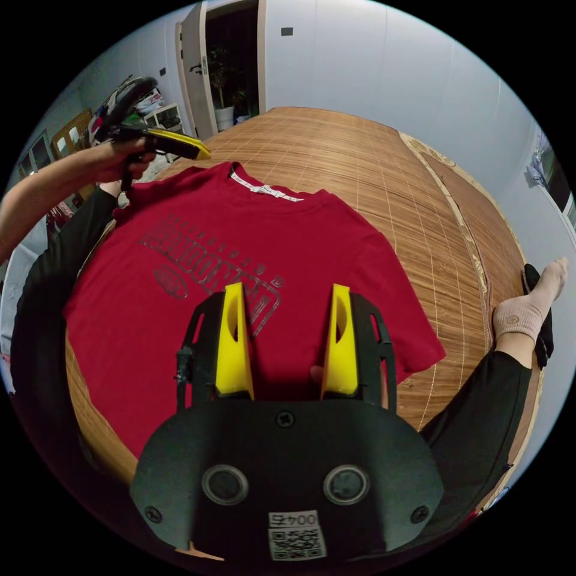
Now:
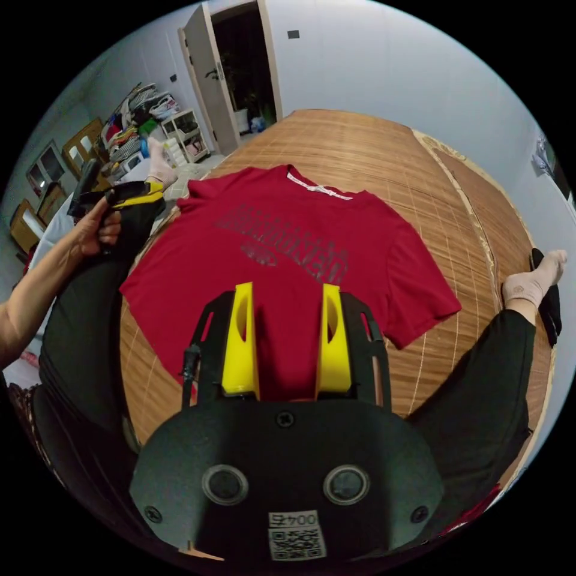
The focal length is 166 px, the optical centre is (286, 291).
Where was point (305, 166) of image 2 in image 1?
[259, 164]
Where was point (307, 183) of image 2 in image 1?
[252, 184]
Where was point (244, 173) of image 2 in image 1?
[186, 174]
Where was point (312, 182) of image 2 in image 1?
[259, 181]
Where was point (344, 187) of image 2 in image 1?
[299, 187]
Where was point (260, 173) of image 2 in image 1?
[200, 172]
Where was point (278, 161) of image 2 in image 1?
[228, 159]
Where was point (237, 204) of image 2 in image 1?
[167, 214]
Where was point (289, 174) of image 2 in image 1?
[234, 173]
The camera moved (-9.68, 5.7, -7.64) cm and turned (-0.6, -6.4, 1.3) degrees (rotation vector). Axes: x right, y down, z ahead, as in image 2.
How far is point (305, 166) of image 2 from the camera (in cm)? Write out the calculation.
Match in image 1: (259, 164)
Lens distortion: too large to triangulate
Depth ≈ 43.4 cm
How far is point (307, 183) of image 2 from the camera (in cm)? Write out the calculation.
Match in image 1: (252, 184)
Lens distortion: too large to triangulate
Depth ≈ 38.3 cm
